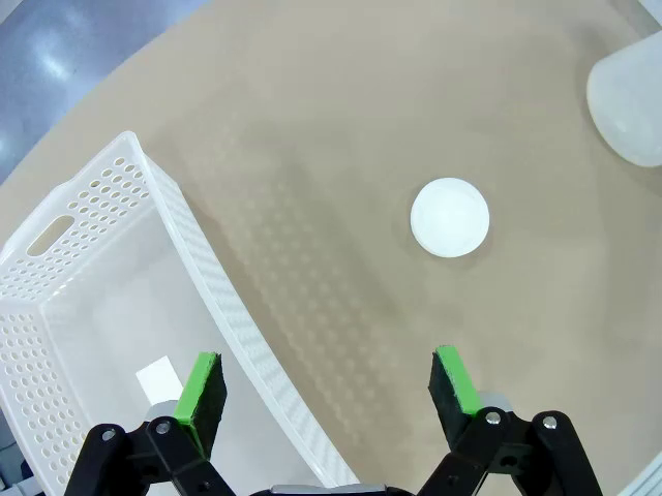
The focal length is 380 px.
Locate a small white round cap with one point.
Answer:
(450, 217)

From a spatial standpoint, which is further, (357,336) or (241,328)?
(357,336)

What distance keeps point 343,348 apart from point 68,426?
243 millimetres

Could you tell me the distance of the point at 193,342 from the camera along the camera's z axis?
256mm

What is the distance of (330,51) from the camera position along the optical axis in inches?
10.93

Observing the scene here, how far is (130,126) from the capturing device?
0.949ft

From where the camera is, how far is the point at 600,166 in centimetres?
24.3

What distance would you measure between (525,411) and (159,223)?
0.31 meters

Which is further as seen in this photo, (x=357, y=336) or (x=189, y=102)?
(x=189, y=102)

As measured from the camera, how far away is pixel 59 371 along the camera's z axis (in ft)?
0.85

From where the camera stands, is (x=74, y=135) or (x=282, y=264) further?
(x=74, y=135)

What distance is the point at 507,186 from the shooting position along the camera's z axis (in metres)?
0.25

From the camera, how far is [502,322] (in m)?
0.24

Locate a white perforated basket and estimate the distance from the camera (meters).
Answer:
[94,207], 0.231 meters

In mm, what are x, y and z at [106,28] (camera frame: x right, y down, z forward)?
(-1117, -1131, 1379)

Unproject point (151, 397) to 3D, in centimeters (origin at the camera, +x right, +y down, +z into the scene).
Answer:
(-14.0, 11.2, 25.6)

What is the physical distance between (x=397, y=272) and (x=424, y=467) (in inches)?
5.61

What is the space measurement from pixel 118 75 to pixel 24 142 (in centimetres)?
176.9

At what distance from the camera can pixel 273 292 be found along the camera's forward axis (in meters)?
0.26
